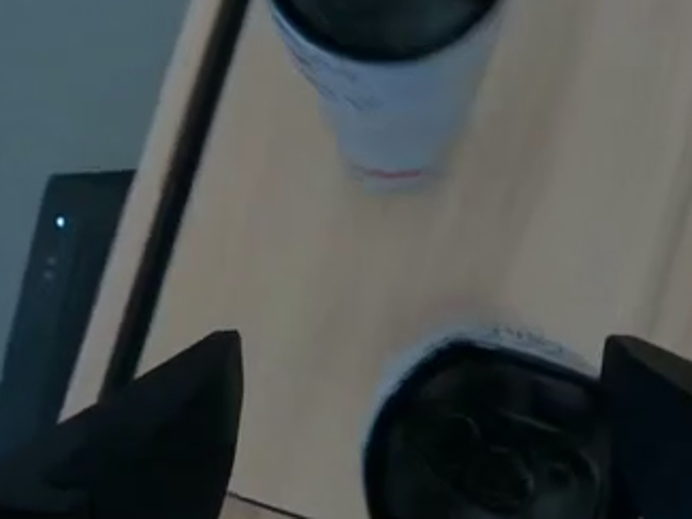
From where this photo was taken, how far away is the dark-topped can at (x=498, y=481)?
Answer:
Measured from the camera, the dark-topped can at (x=498, y=481) is 13.2 cm away.
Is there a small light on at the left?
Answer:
Yes, a small bright light is showing on the dark object at the left.
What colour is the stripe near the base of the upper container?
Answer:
Red.
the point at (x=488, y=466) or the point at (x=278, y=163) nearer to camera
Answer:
Of the two, the point at (x=488, y=466) and the point at (x=278, y=163), the one nearest the camera is the point at (x=488, y=466).
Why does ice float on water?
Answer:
Ice floats because it is less dense than liquid water.
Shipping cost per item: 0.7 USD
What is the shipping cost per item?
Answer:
0.7 USD per item.
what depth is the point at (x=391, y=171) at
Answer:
From the viewpoint of this photo, the point at (x=391, y=171) is 24.7 cm away.
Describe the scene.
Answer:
Two pale, dark-topped containers stand on a light wooden surface, seen from above. Dark gripper fingers reach in from the lower left and right, with one close to the nearer container. A dark object with a small light sits beyond the surface's edge at the left.
